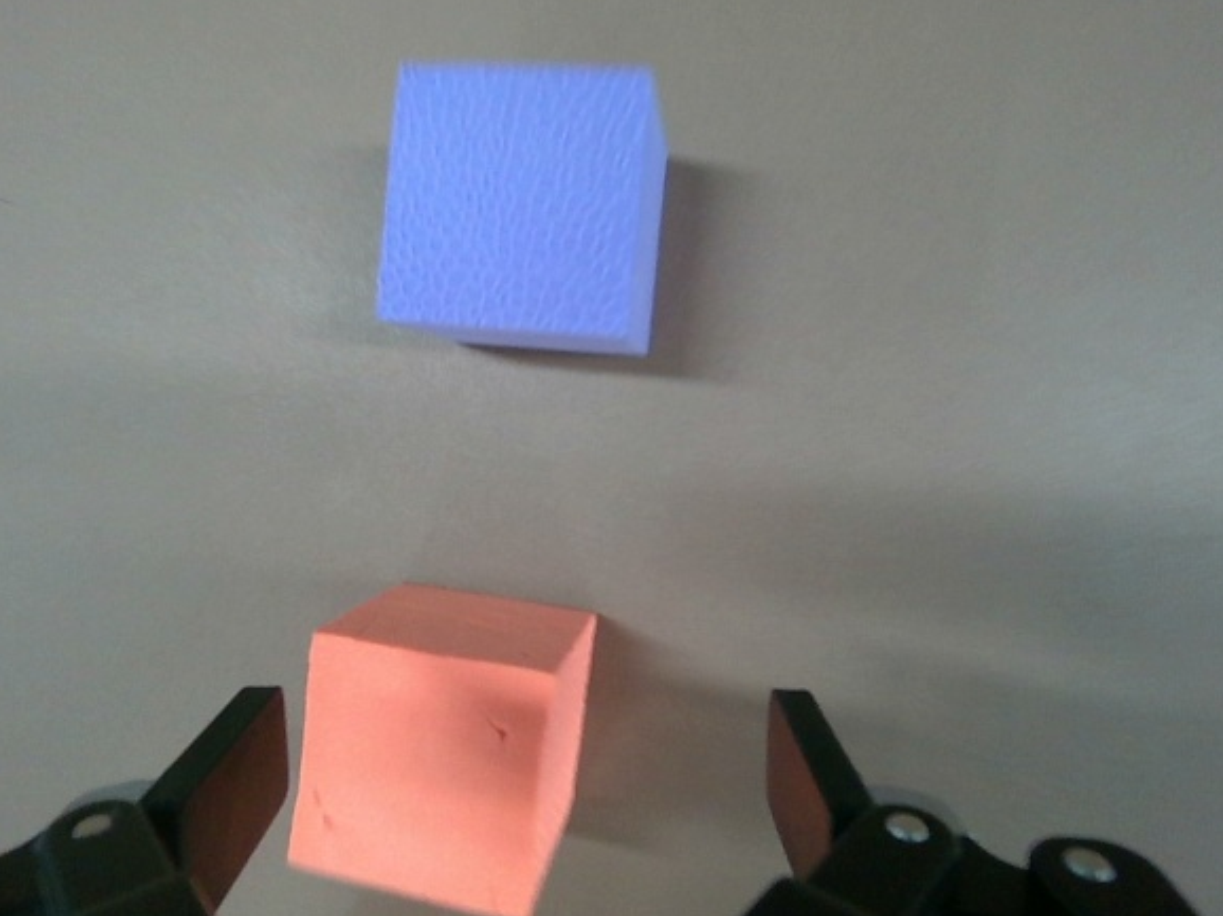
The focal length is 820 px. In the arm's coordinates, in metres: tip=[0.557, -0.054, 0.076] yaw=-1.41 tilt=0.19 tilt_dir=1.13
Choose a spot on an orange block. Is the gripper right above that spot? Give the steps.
Orange block: at (451, 747)
Where the gripper would land: (548, 700)
Gap right in the picture ≈ -0.023 m
Gap up in the picture ≈ -0.011 m
Picture right, in the arm's axes = (cos(yaw), sin(yaw)) = (cos(-1.41), sin(-1.41)) = (0.160, -0.987)
Picture up, in the arm's axes = (-sin(yaw), cos(yaw)) = (0.987, 0.160)
Move = gap right · picture right + gap up · picture up = -0.023 · (0.160, -0.987) + (-0.011) · (0.987, 0.160) = (-0.015, 0.021) m
Target = tip + move = (0.557, -0.054) + (-0.015, 0.021) = (0.542, -0.033) m
Length of the move = √((-0.015)² + 0.021²) = 0.026 m
Lined up (within 0.02 m)? 0.026 ≥ 0.02, so no
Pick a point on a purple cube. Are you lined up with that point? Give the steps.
Purple cube: at (521, 204)
Where the gripper would land: (548, 700)
Gap right in the picture ≈ -0.004 m
Gap up in the picture ≈ 0.114 m
Picture right, in the arm's axes = (cos(yaw), sin(yaw)) = (cos(-1.41), sin(-1.41)) = (0.160, -0.987)
Picture up, in the arm's axes = (-sin(yaw), cos(yaw)) = (0.987, 0.160)
Move = gap right · picture right + gap up · picture up = -0.004 · (0.160, -0.987) + 0.114 · (0.987, 0.160) = (0.112, 0.022) m
Target = tip + move = (0.557, -0.054) + (0.112, 0.022) = (0.669, -0.032) m
Length of the move = √(0.112² + 0.022²) = 0.114 m
Lined up (within 0.02 m)? 0.114 ≥ 0.02, so no
